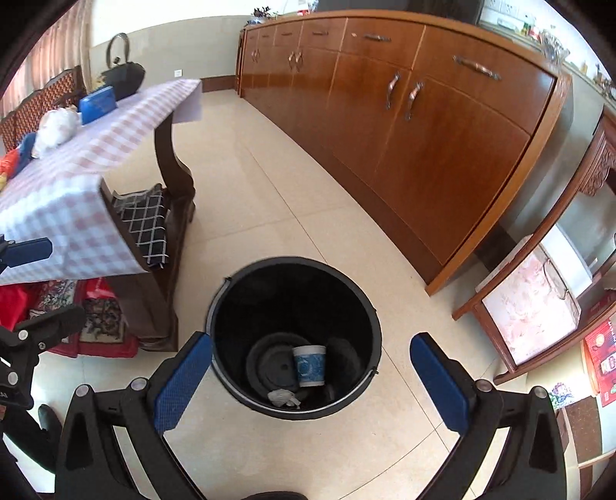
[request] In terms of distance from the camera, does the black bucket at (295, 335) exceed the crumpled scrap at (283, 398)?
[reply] Yes
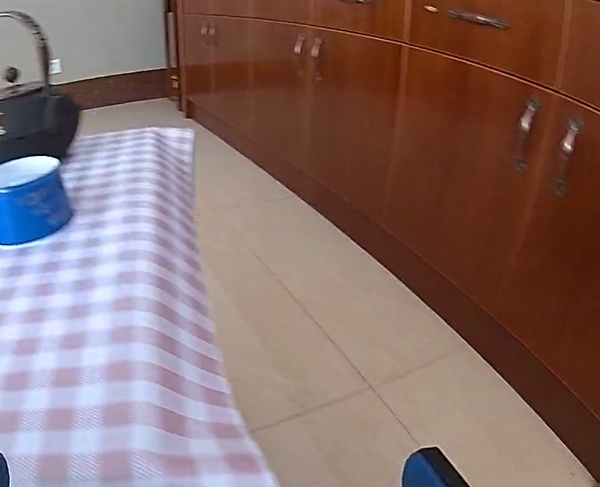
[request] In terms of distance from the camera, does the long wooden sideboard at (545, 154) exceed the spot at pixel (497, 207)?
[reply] No
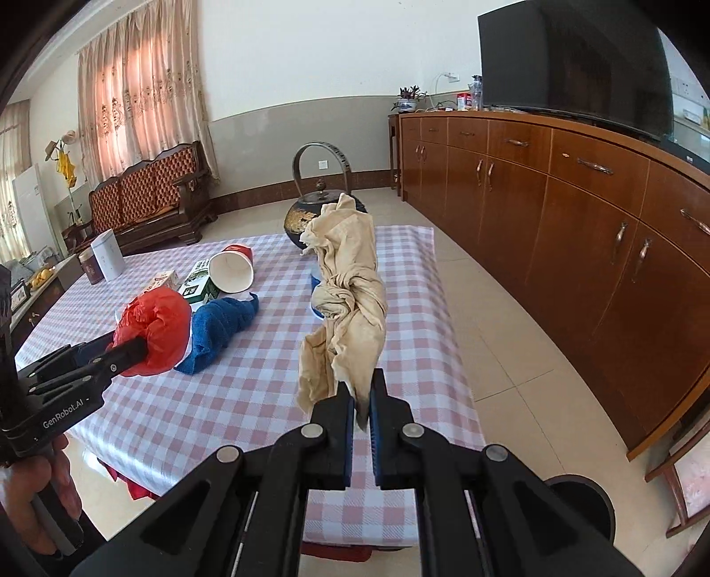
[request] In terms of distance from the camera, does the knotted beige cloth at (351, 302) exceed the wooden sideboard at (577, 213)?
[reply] No
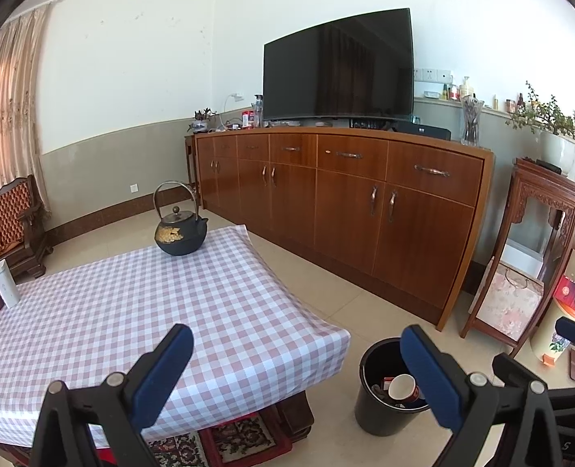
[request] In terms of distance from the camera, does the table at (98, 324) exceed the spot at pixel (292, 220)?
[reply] No
